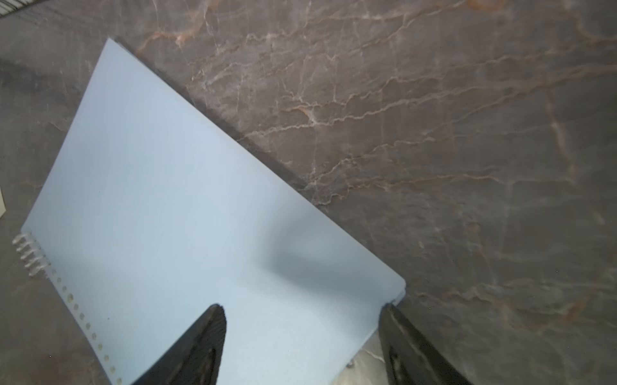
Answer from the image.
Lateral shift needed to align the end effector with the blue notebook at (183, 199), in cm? Left: 7.9 centimetres.
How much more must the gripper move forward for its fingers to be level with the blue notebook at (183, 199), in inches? 2.4 inches.
